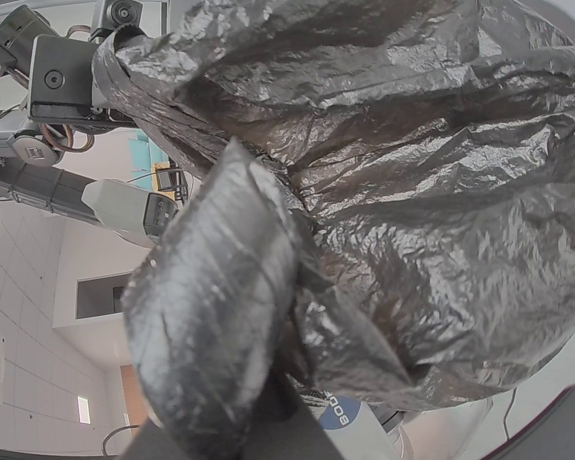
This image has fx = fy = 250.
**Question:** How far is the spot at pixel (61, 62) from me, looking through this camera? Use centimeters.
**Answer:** 7.8 centimeters.

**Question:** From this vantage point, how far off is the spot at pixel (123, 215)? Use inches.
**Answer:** 14.0 inches.

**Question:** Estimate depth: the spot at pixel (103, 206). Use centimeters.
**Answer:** 33.3 centimeters.

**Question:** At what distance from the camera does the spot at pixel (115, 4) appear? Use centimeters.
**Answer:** 9.4 centimeters.

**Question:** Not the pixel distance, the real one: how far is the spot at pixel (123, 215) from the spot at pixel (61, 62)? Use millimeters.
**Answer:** 323 millimeters.

